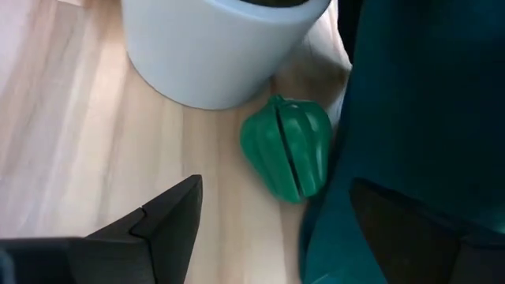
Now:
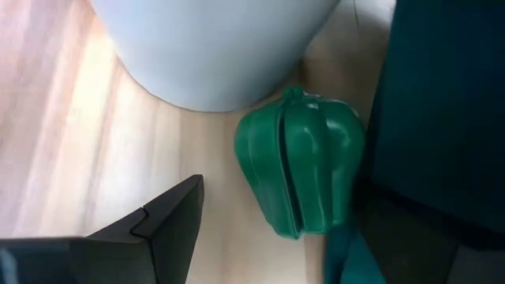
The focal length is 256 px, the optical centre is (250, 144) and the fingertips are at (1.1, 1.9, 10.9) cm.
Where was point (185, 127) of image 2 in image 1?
[186, 122]
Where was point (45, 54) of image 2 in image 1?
[67, 53]
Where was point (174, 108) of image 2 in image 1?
[177, 105]
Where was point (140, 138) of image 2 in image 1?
[148, 132]
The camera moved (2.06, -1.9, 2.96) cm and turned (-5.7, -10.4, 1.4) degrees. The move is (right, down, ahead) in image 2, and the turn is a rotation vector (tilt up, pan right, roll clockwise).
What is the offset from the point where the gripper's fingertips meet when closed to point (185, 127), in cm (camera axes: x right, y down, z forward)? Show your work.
Same point in image 1: (186, 122)
Lens distortion: small
Without the rotation = (186, 122) rotated by (5.7, 10.4, -1.4) degrees = (232, 98)
Disparity in x = 232 - 185 = 47 px
Pixels from centre = 232 - 250 = -18 px
Depth = (focal length × move right - pixels from centre × move ahead) / disparity = (256 × 2.06 - (-18) × 2.96) / 47 = (527.36 - (-53.28)) / 47 = 580.64 / 47 = 12.4 cm
Right of the camera = (x - centre x) × depth / focal length = (185 - 250) × 12.4 / 256 = -3.1 cm
Down from the camera = (y - centre y) × depth / focal length = (127 - 144) × 12.4 / 256 = -0.8 cm
Offset = (right, down, depth) - fingertips = (-3.1, -0.8, 12.4) - (1.1, 1.9, 10.9) = (-4.2, -2.7, 1.5) cm
Would closing now pinch that exact spot? no
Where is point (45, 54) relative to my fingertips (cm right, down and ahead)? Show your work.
Same point in image 1: (67, 53)
Lens distortion: small
Without the rotation = (67, 53) rotated by (5.7, 10.4, -1.4) degrees = (122, 38)
Disparity in x = 122 - 45 = 77 px
Pixels from centre = 122 - 250 = -128 px
Depth = (focal length × move right - pixels from centre × move ahead) / disparity = (256 × 2.06 - (-128) × 2.96) / 77 = (527.36 - (-378.88)) / 77 = 906.24 / 77 = 11.8 cm
Right of the camera = (x - centre x) × depth / focal length = (45 - 250) × 11.8 / 256 = -9.4 cm
Down from the camera = (y - centre y) × depth / focal length = (54 - 144) × 11.8 / 256 = -4.1 cm
Offset = (right, down, depth) - fingertips = (-9.4, -4.1, 11.8) - (1.1, 1.9, 10.9) = (-10.5, -6.0, 0.9) cm
Would closing now pinch that exact spot? no
